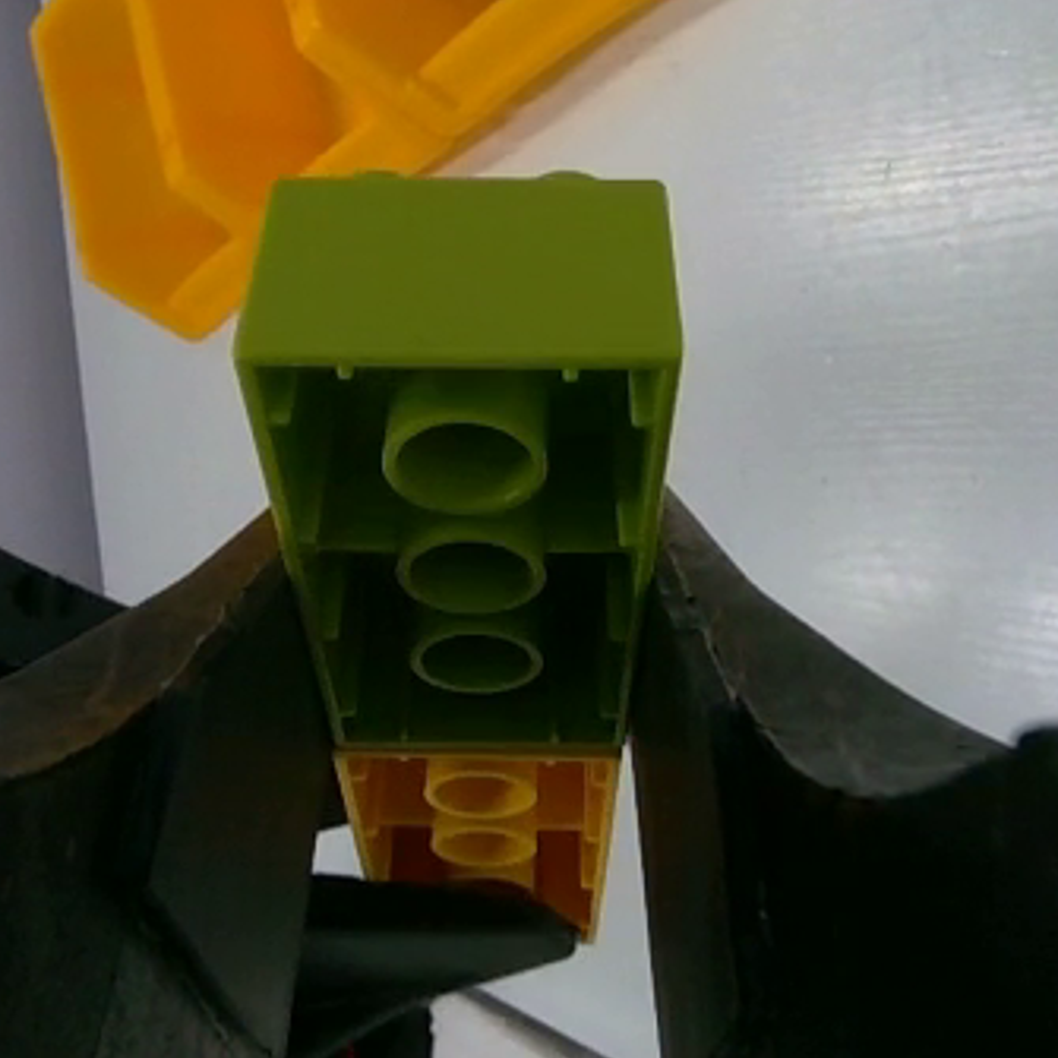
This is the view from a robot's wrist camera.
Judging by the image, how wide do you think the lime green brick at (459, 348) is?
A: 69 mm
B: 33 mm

B

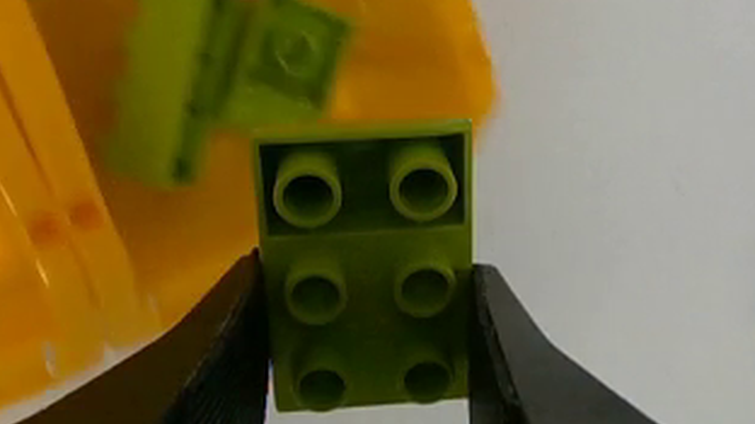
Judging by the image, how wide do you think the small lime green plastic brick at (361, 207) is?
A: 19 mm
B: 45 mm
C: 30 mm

C

